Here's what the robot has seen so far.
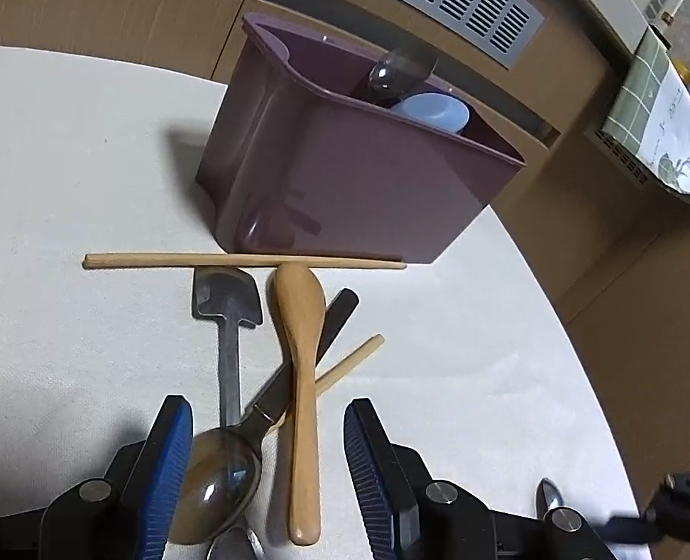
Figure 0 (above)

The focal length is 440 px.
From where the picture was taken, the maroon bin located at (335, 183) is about 0.210 metres away.
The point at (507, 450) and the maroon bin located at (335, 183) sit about 0.187 metres from each other.
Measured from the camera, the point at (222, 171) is 0.224 metres away.
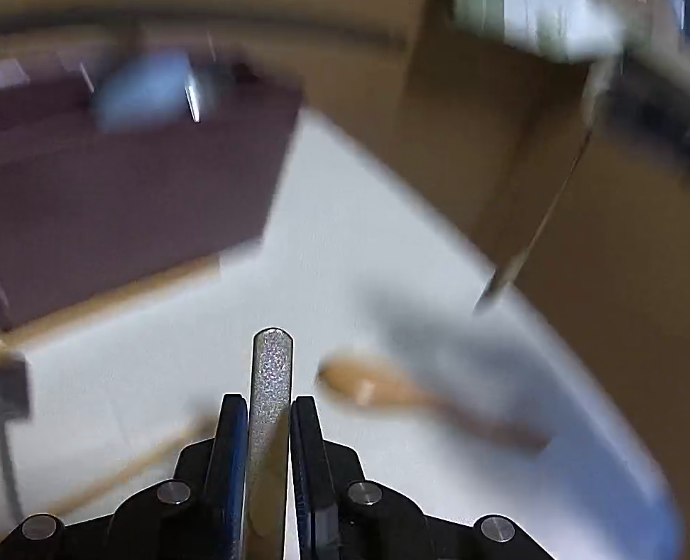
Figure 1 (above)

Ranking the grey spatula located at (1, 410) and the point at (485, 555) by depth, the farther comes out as the grey spatula located at (1, 410).
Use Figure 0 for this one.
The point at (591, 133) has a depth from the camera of 0.547 metres.
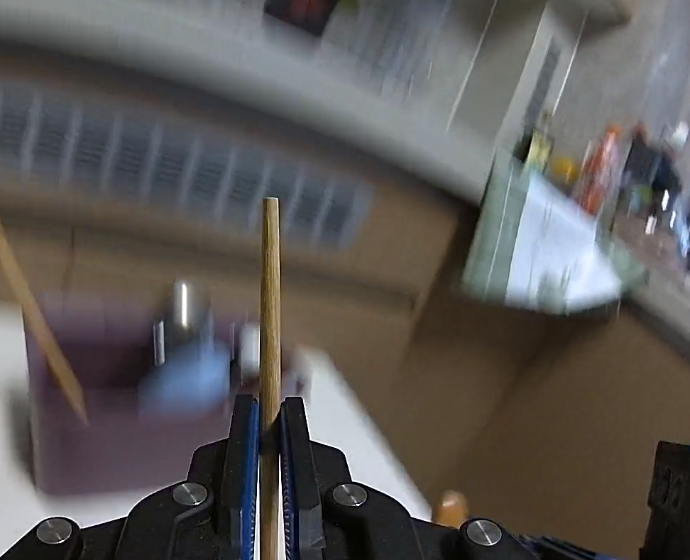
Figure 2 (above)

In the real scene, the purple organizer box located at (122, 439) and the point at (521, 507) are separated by 0.858 metres, point to point.
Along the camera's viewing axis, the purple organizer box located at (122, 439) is 0.213 metres out.
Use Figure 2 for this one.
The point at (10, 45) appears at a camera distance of 0.238 metres.
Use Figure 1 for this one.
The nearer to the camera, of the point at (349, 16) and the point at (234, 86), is the point at (234, 86).
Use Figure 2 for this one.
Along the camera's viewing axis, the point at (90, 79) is 0.291 metres out.
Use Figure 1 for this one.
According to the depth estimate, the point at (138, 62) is 0.175 metres from the camera.
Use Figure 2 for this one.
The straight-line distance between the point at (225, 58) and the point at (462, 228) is 0.388 metres.
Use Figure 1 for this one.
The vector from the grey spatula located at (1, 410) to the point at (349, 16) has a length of 0.463 metres.
